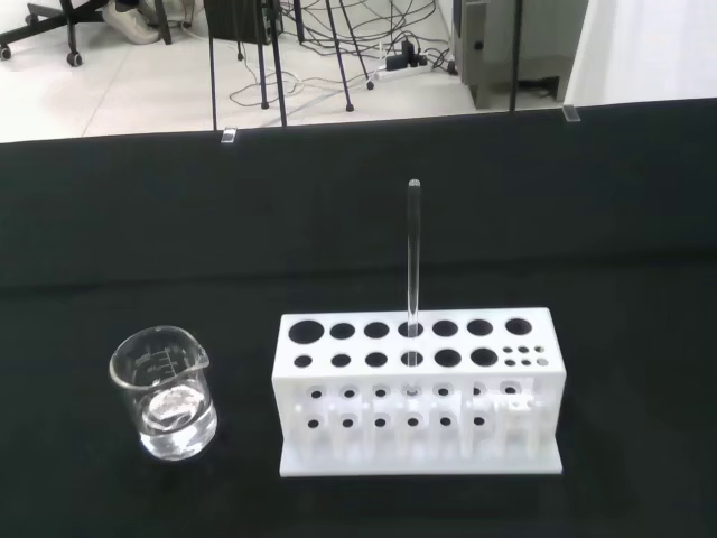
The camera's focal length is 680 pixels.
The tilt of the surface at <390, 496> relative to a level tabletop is 0 degrees.
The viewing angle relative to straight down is 49 degrees.
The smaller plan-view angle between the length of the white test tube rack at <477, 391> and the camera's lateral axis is 1 degree.
